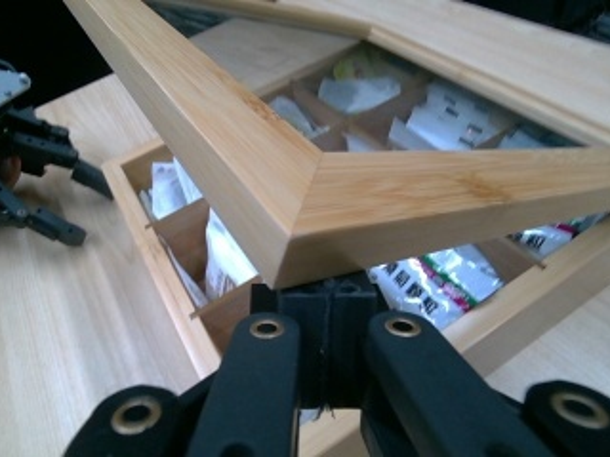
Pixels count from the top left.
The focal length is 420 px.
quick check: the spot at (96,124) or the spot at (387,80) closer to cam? The spot at (387,80).
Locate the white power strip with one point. I don't see the white power strip anywhere in the frame.
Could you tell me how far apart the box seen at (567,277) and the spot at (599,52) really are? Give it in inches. About 13.4 in.
